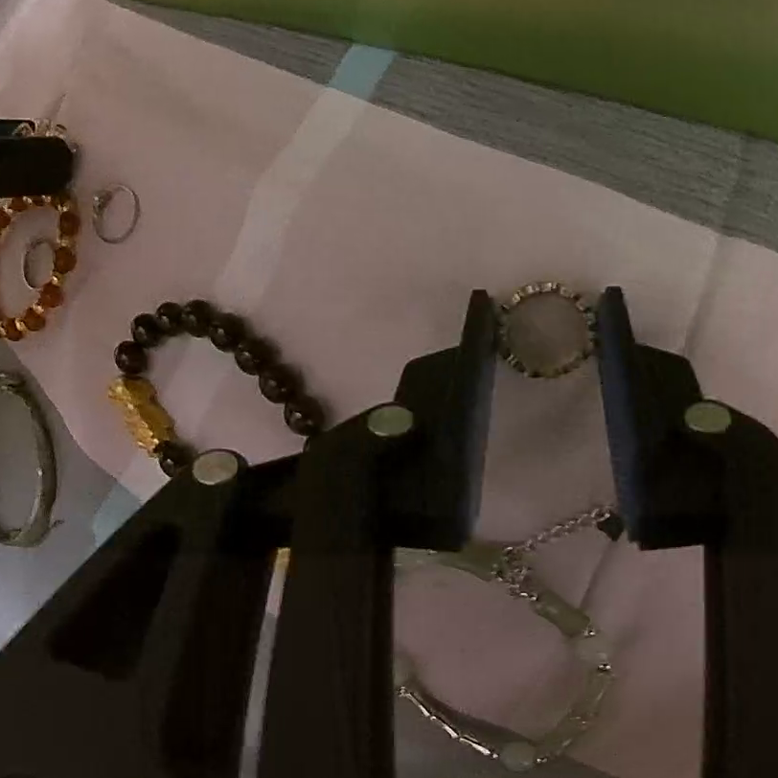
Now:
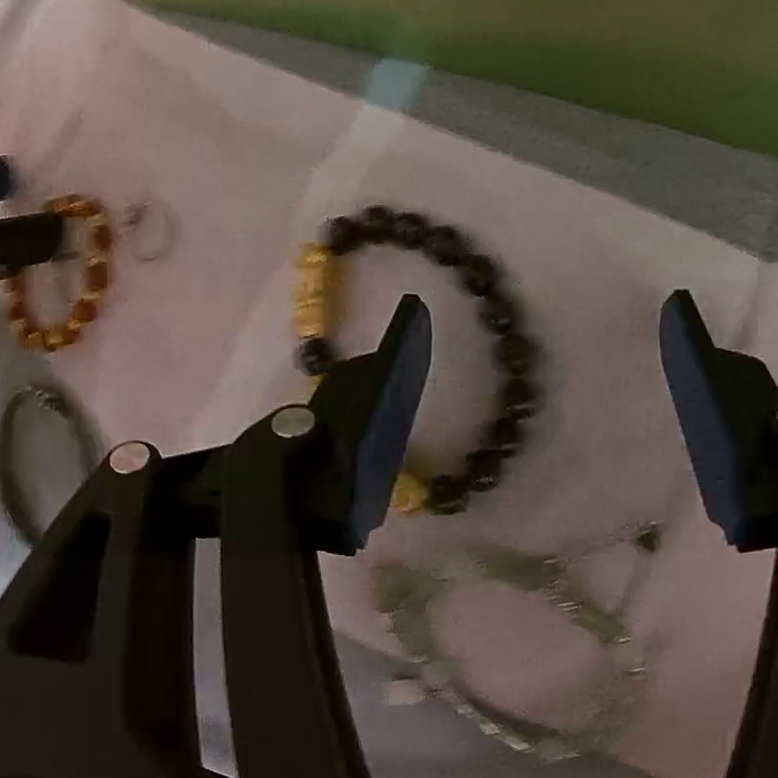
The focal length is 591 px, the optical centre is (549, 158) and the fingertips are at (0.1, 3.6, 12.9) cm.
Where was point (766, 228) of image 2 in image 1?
[726, 202]
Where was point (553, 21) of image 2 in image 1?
out of view
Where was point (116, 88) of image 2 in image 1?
[90, 80]
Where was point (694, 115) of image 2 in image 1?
[651, 89]
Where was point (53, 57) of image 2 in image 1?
[30, 51]
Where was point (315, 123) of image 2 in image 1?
[282, 108]
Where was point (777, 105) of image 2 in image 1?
[734, 69]
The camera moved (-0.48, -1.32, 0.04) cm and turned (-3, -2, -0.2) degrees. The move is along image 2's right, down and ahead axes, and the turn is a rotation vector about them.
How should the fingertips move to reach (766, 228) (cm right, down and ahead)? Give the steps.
Same point in image 1: (726, 202)
Lens distortion: small
Corrected for the turn = (726, 202) rotated by (3, 2, 0.2) degrees = (748, 172)
Shift in y = 172 - 228 = -56 px
Pixels from centre = 172 - 158 = 14 px
Depth = (focal length · move down - pixels from centre · move ahead) / shift = (591 · (-1.32) - 14 · 0.04) / (-56) = (-780.12 - 0.56) / (-56) = -780.68 / (-56) = 13.9 cm
Right of the camera ≈ 5.4 cm
Down from the camera ≈ 1.7 cm
Offset = (right, down, depth) - fingertips = (5.4, 1.7, 13.9) - (0.1, 3.6, 12.9) = (5.3, -1.9, 1.0) cm
Would the fingertips close on that exact spot? no
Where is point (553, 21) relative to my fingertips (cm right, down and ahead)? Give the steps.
Same point in image 1: out of view, so can't triangulate
Depth by eye ≈ 11.8 cm
Right of the camera = (x - centre x) · depth / focal length = (553 - 549) · 11.8 / 591 = 0.1 cm
Down from the camera = (y - centre y) · depth / focal length = (21 - 158) · 11.8 / 591 = -2.7 cm
Offset = (right, down, depth) - fingertips = (0.1, -2.7, 11.8) - (0.1, 3.6, 12.9) = (0.0, -6.3, -1.1) cm
Would the fingertips close on that exact spot? no
